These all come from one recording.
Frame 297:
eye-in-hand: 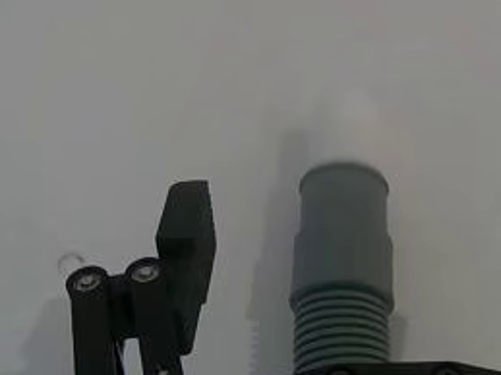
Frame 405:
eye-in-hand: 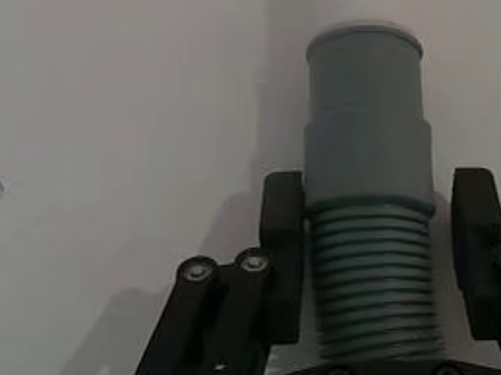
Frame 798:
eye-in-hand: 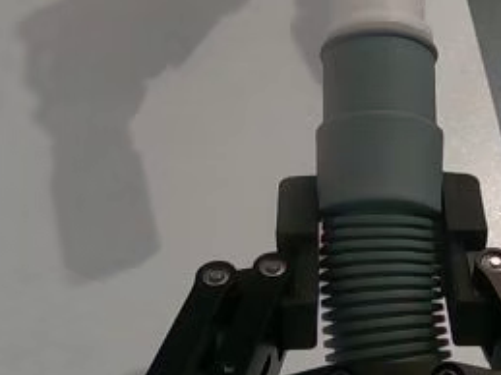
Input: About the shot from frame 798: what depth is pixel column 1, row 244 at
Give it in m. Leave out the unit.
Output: 0.268
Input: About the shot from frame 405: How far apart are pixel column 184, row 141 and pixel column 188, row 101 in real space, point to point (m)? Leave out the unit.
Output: 0.011
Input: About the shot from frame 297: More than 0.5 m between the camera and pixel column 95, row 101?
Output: No
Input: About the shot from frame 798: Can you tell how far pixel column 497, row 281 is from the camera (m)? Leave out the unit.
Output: 0.149
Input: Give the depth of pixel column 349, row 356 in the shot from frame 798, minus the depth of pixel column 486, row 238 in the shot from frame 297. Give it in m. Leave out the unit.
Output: -0.061
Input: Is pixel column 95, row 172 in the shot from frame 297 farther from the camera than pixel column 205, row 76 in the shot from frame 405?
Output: Yes
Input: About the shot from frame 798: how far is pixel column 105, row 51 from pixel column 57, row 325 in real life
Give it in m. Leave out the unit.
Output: 0.118
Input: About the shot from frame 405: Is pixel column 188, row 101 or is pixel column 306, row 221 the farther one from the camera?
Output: pixel column 188, row 101
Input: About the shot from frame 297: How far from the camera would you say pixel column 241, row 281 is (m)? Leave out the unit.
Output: 0.227
